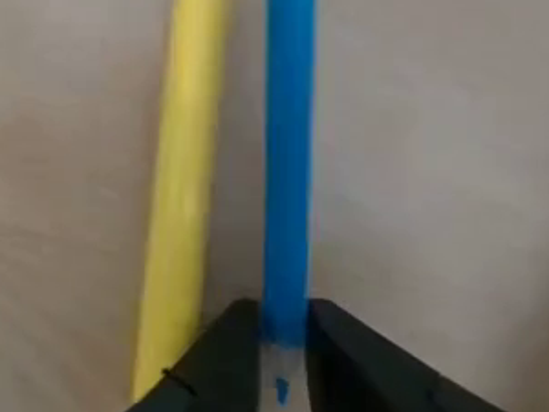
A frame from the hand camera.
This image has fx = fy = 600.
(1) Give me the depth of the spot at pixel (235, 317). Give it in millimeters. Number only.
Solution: 93
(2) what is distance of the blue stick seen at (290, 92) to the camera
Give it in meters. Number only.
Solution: 0.085
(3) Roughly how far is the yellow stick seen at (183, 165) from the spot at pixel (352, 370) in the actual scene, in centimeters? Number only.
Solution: 4.0
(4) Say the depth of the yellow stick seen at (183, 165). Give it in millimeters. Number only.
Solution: 92
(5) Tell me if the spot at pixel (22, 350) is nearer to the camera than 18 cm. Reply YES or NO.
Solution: YES
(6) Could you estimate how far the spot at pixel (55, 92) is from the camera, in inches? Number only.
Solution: 3.6
